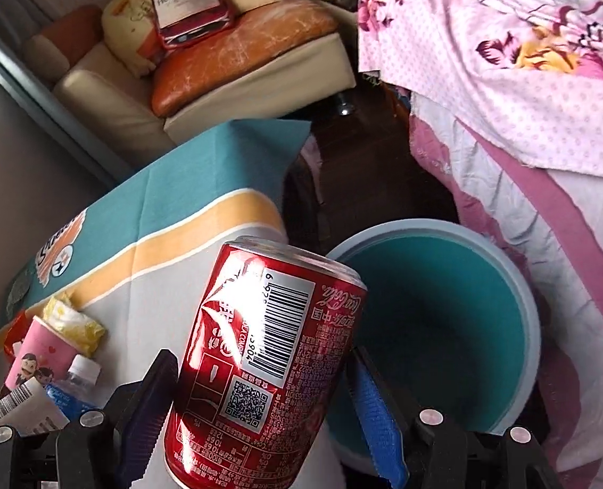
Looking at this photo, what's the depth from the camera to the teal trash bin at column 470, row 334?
0.381 meters

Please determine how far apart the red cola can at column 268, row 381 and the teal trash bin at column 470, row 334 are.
0.382 meters

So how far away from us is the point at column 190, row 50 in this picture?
0.976 meters

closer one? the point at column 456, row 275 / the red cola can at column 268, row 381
the red cola can at column 268, row 381

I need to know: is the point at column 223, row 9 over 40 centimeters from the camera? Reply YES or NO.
YES

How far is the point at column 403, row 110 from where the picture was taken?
0.763 meters

